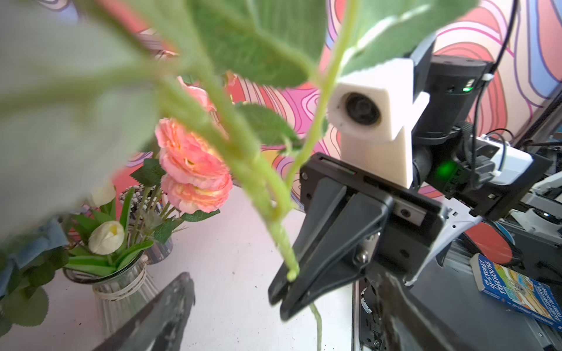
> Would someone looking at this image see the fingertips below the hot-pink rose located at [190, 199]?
Yes.
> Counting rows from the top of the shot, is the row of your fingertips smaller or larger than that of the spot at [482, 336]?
Smaller.
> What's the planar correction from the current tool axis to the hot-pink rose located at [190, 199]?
Left: 99 millimeters; down: 32 millimeters.
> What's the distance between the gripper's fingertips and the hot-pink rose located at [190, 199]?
Roughly 155 millimeters.
